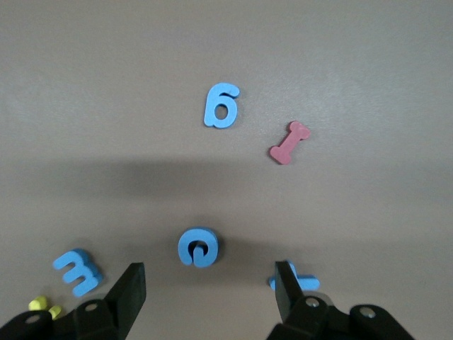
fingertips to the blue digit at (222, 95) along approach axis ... 5.7 centimetres
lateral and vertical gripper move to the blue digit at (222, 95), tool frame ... 0.7 centimetres right, 11.1 centimetres up
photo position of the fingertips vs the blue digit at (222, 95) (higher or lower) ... lower
